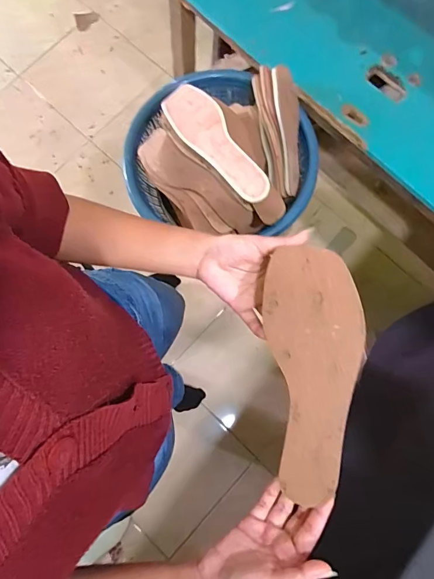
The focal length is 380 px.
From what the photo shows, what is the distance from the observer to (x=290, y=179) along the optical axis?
2.581 feet

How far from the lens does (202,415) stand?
127.1 centimetres

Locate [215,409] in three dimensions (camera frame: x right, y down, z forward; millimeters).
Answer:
(-5, 401, 1276)

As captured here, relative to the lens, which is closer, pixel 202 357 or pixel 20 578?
pixel 20 578

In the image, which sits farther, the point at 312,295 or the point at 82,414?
the point at 312,295

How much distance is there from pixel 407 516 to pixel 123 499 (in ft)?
1.607

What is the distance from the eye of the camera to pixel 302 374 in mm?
341

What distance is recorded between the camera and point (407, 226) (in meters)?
1.134

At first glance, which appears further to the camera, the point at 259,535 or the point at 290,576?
the point at 259,535

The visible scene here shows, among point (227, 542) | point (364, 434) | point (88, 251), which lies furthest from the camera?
point (364, 434)

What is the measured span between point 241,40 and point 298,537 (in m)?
0.926

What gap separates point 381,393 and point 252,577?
2.284 feet

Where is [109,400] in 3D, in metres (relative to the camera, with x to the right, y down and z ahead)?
(-0.082, 0.085, 0.293)

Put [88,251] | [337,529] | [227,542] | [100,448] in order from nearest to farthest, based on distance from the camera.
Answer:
[100,448]
[227,542]
[88,251]
[337,529]

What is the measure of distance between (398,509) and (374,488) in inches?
2.27

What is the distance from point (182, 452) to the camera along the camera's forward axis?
124.5cm

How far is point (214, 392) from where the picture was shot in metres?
1.278

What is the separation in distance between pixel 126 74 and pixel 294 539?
1.583 metres

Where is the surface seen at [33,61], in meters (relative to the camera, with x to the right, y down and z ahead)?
(-0.768, -0.954, 1.599)

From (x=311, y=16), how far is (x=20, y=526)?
0.998 m

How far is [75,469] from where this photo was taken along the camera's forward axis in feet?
0.806

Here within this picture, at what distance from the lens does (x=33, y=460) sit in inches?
8.57

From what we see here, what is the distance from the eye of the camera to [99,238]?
0.407 meters
